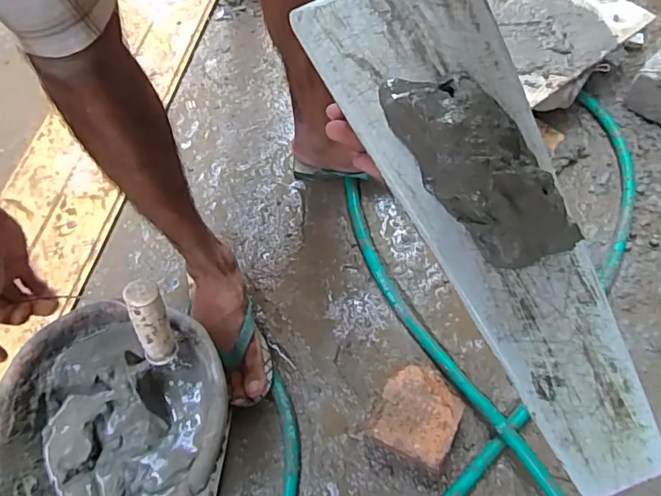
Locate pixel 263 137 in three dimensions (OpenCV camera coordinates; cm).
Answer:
(-12.0, -19.9, 91.0)

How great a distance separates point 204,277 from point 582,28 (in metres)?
0.796

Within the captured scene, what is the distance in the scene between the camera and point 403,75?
0.275 m

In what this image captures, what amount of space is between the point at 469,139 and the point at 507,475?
21.02 inches

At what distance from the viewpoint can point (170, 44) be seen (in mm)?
1025

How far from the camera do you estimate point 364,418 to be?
0.669 m

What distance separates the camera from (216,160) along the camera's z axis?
898 millimetres

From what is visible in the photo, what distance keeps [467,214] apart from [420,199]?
0.026 metres

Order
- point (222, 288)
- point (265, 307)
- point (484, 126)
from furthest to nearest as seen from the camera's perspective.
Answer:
1. point (265, 307)
2. point (222, 288)
3. point (484, 126)

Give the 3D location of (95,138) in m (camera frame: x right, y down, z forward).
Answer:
(-0.229, -0.107, 0.502)

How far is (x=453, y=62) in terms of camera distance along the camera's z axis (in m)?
0.272

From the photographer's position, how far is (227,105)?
3.146 ft

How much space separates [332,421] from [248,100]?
23.84 inches

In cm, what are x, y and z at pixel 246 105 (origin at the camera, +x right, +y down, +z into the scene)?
(-15.7, -26.7, 95.4)

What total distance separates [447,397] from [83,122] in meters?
0.515

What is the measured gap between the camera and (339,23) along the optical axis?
11.10 inches

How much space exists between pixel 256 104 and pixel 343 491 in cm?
67.5

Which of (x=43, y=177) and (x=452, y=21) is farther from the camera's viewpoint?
(x=43, y=177)

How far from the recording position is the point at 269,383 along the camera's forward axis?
678 mm

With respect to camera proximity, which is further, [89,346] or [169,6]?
[169,6]

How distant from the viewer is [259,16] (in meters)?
1.083

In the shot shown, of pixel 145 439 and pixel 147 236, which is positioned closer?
pixel 145 439

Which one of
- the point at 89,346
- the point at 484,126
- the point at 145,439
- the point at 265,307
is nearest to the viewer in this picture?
the point at 484,126
